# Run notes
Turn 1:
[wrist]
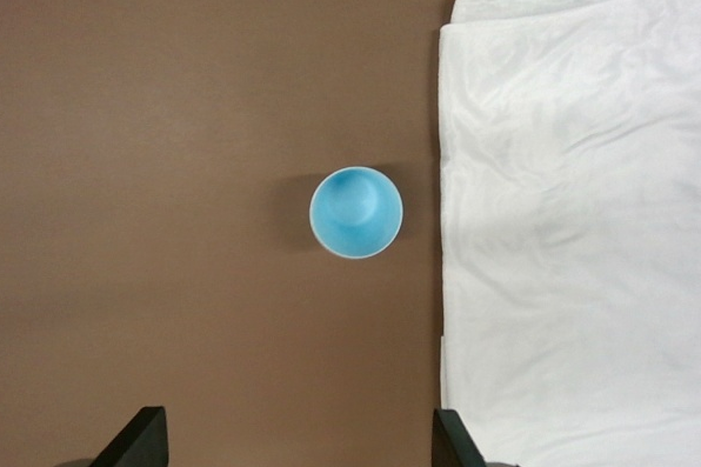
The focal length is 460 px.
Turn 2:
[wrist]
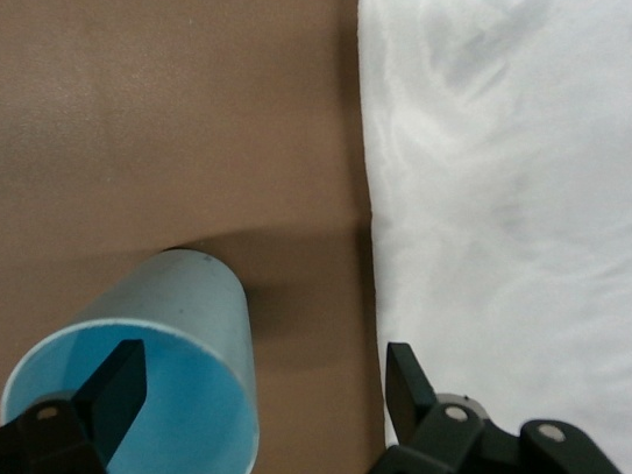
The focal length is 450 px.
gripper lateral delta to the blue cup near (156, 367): Left by 5.2 centimetres
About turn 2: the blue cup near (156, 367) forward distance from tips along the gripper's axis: 4.0 centimetres
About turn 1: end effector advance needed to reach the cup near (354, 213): 30.0 centimetres
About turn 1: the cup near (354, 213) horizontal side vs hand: Right
